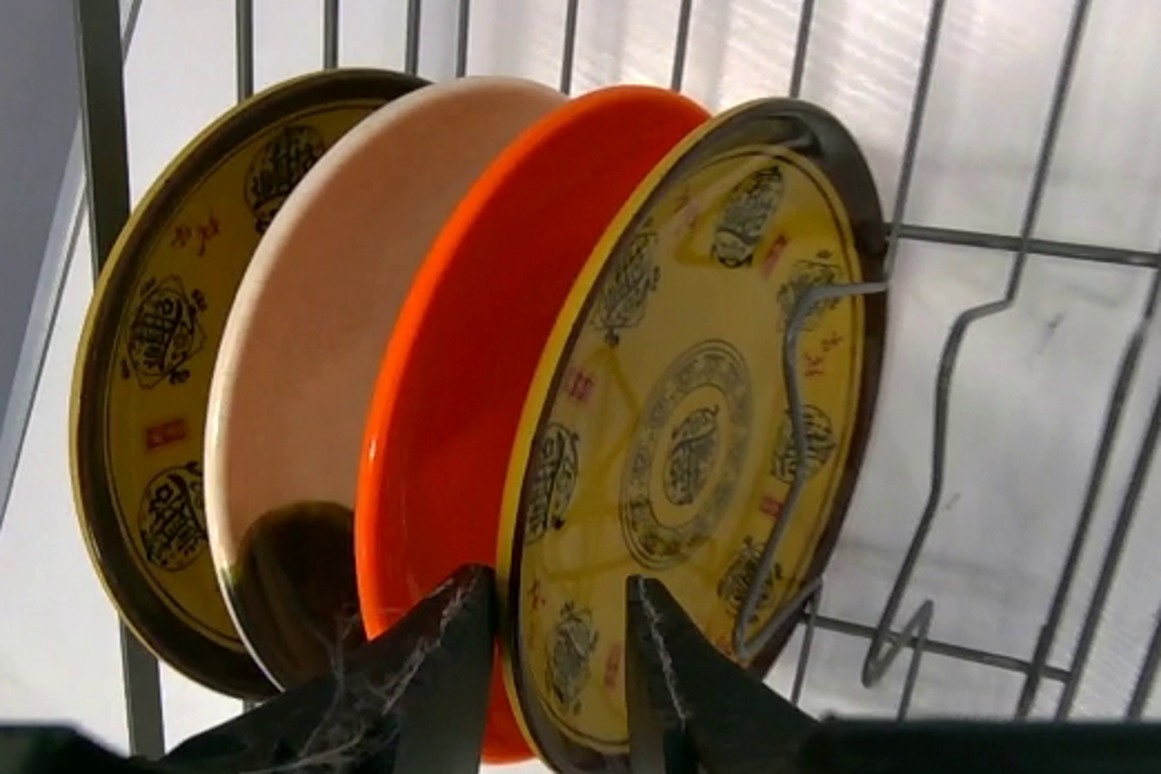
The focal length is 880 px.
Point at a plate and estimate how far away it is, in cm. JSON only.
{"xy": [183, 250], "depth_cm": 17.0}
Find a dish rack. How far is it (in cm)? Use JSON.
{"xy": [988, 301], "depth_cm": 23.6}
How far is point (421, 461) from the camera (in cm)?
14.3
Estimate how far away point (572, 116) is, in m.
0.149
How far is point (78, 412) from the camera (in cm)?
16.2
